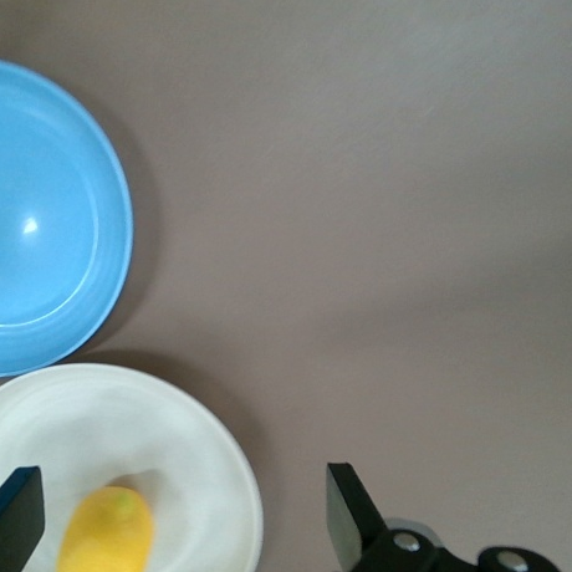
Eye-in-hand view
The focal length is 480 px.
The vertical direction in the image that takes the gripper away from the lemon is up.
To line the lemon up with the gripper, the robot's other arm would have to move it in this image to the right.
